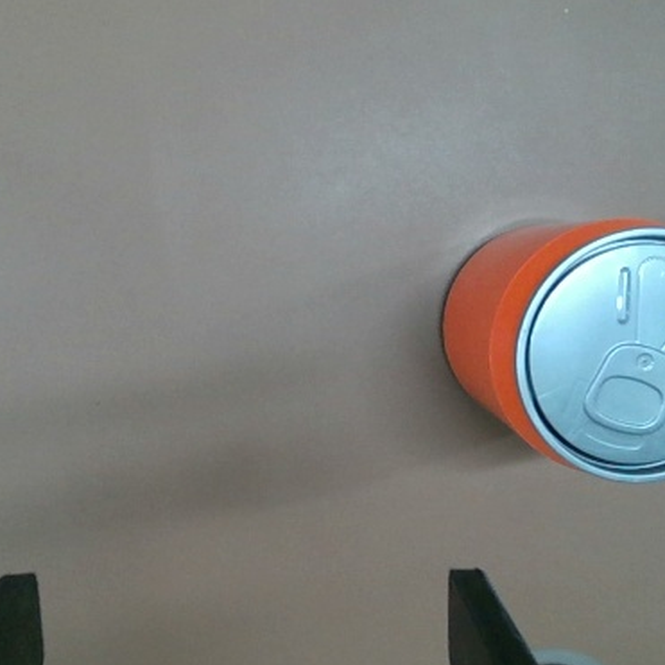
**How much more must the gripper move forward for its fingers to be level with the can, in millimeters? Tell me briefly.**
281 mm or so.

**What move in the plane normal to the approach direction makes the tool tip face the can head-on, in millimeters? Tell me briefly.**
219 mm to the right and 23 mm up.

